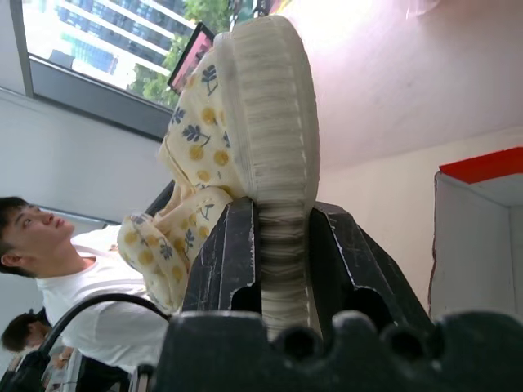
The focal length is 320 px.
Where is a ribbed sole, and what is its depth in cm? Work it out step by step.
Location: (264, 75)
Endpoints: (254, 20), (309, 322)
Size in the image = sqrt((309 - 254)^2 + (322 - 20)^2) = 307 px
Real size ≈ 8.6 cm
Distance = focal length * real size / size in the image = 320 * 8.6 / 307 = 9.0 cm
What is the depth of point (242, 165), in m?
0.087
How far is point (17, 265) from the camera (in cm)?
88.9
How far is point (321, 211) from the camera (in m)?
0.083
